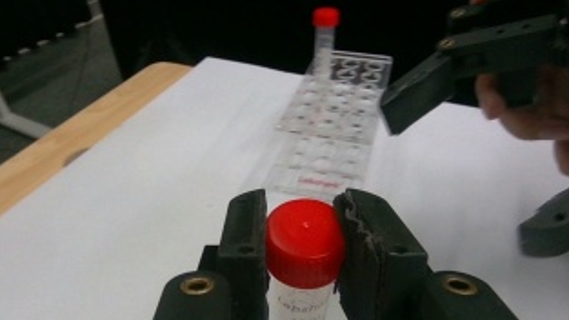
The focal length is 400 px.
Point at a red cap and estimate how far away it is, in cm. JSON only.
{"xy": [306, 242], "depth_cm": 8.4}
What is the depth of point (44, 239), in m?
0.340
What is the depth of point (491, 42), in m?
0.184
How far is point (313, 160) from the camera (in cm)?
36.1
